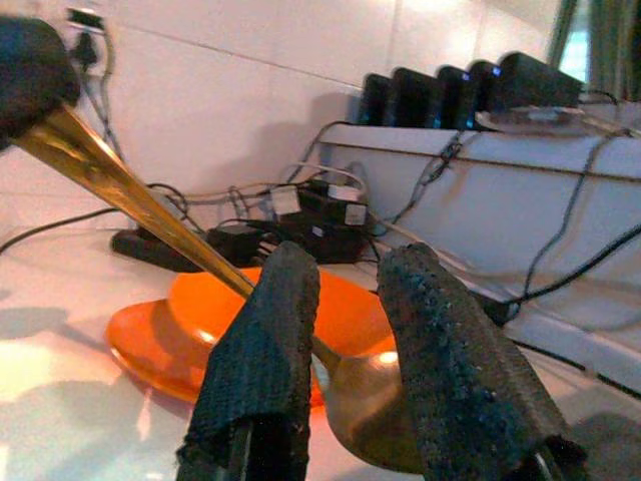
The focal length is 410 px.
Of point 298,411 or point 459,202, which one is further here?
point 459,202

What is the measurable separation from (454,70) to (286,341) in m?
0.672

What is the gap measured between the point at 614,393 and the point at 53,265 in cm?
59.5

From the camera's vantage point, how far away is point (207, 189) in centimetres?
74.9

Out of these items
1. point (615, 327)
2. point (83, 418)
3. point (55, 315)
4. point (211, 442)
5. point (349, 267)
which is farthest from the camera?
point (349, 267)

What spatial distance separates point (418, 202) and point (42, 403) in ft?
1.654

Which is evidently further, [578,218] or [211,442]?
[578,218]

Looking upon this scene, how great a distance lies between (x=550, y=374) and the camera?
39.2 centimetres

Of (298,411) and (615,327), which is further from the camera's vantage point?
(615,327)

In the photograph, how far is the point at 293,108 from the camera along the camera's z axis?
784 millimetres

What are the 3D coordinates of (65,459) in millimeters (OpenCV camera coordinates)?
(-124, 109, 193)

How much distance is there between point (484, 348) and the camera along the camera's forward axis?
0.207 feet

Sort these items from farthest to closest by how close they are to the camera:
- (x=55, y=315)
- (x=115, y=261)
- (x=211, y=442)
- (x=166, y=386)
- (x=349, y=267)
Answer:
(x=349, y=267), (x=115, y=261), (x=55, y=315), (x=166, y=386), (x=211, y=442)

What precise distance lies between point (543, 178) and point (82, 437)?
471 millimetres

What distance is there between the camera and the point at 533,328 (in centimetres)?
44.7

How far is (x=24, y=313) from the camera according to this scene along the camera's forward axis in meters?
0.324

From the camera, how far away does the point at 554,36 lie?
3.529ft

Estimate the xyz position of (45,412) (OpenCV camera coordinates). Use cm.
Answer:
(-15.3, 9.8, 22.2)

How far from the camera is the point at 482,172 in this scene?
515 mm

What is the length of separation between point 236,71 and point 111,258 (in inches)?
15.89

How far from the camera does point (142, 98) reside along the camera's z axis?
0.650 m

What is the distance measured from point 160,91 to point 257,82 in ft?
0.571

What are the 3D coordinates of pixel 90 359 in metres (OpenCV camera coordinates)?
(-0.157, 0.085, 0.272)
